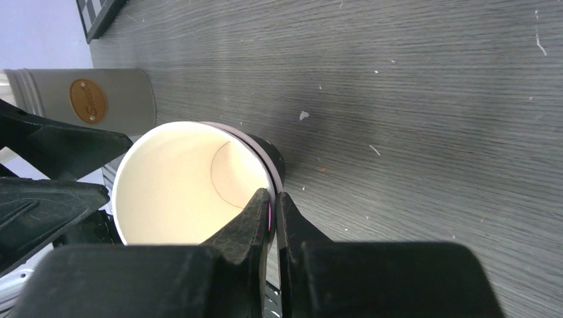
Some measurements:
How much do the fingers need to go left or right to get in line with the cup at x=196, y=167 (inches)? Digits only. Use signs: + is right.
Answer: -2.0
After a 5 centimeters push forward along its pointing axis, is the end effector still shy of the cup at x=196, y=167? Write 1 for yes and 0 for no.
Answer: 0
